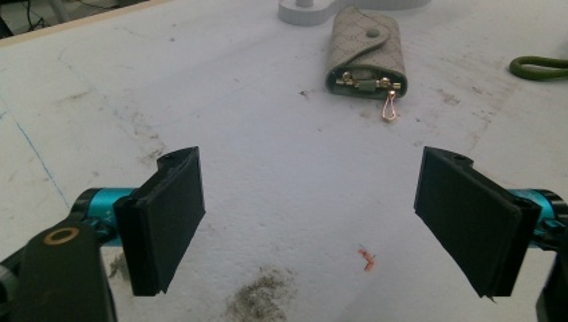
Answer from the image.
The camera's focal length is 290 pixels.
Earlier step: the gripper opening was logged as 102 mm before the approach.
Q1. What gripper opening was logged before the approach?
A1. 102 mm

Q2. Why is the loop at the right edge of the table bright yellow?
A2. It isn't yellow; the loop at the right edge is dark green.

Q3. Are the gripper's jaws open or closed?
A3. The jaws are open, with a wide gap between them.

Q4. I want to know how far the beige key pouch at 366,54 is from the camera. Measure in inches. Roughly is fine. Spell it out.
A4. nine inches

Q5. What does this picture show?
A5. A gripper with two dark jaws is held over a scuffed white tabletop, with a small patterned pouch and a green cord or strap further back.

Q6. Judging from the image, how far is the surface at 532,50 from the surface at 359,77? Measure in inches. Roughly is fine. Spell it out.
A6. eight inches

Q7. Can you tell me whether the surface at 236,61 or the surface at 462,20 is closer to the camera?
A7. the surface at 236,61

